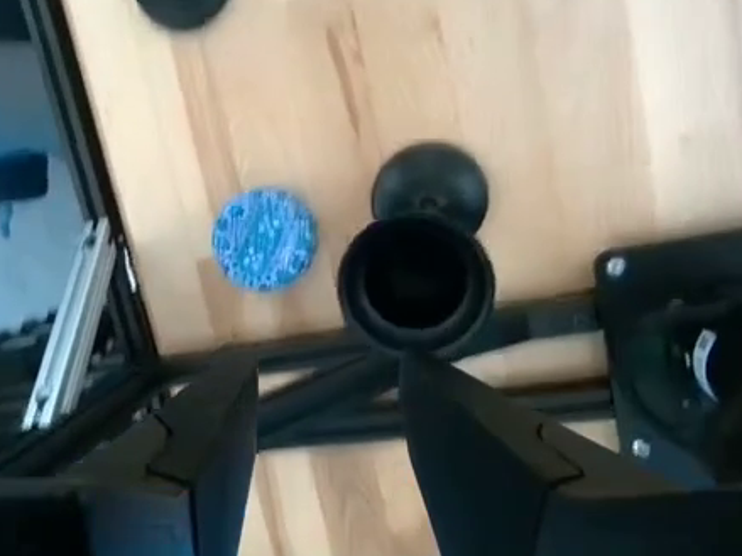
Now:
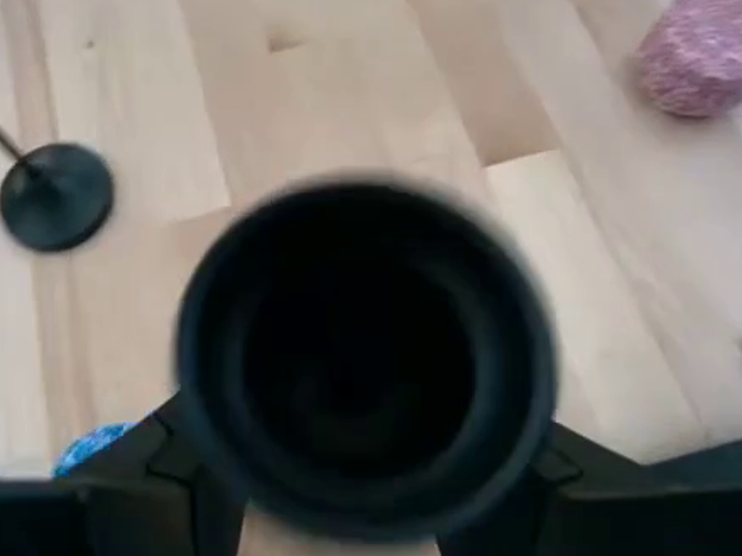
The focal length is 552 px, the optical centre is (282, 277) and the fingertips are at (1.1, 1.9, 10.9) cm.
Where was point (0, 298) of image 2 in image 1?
[150, 74]
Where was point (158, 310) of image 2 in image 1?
[279, 86]
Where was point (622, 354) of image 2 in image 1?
[701, 136]
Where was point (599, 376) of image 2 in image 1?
[671, 155]
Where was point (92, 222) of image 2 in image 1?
[217, 0]
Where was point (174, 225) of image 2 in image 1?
[285, 2]
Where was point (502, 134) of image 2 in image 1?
out of view
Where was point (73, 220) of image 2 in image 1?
[202, 0]
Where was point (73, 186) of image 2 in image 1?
out of view
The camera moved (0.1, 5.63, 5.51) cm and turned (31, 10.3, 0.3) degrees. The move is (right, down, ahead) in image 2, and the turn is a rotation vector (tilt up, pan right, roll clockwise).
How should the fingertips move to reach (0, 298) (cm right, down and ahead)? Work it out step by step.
In image 1: (150, 74)
Lens distortion: small
Corrected for the turn = (150, 74) rotated by (-31, -10.3, -0.3) degrees = (46, 381)
Parallax in y = 381 - 298 = 83 px
Pixels from centre = 381 - 277 = 104 px
Depth = (focal length · move down - pixels from centre · move ahead) / parallax = (552 · 5.63 - 104 · 5.51) / 83 = (3107.76 - 573.04) / 83 = 2534.72 / 83 = 30.5 cm
Right of the camera = (x - centre x) · depth / focal length = (0 - 282) · 30.5 / 552 = -15.6 cm
Down from the camera = (y - centre y) · depth / focal length = (298 - 277) · 30.5 / 552 = 1.2 cm
From the fingertips = (right, down, depth) - fingertips = (-15.6, 1.2, 30.5) - (1.1, 1.9, 10.9) = (-16.7, -0.7, 19.6) cm
Would closing now pinch that exact spot? no
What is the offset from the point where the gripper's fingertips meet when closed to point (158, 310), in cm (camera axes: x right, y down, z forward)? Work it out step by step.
In image 1: (279, 86)
Lens distortion: small
Corrected for the turn = (279, 86) rotated by (-31, -10.3, -0.3) degrees = (178, 394)
Parallax in y = 394 - 310 = 84 px
Pixels from centre = 394 - 277 = 117 px
Depth = (focal length · move down - pixels from centre · move ahead) / parallax = (552 · 5.63 - 117 · 5.51) / 84 = (3107.76 - 644.67) / 84 = 2463.09 / 84 = 29.3 cm
Right of the camera = (x - centre x) · depth / focal length = (158 - 282) · 29.3 / 552 = -6.6 cm
Down from the camera = (y - centre y) · depth / focal length = (310 - 277) · 29.3 / 552 = 1.8 cm
From the fingertips = (right, down, depth) - fingertips = (-6.6, 1.8, 29.3) - (1.1, 1.9, 10.9) = (-7.7, -0.1, 18.4) cm
Would closing now pinch that exact spot? no
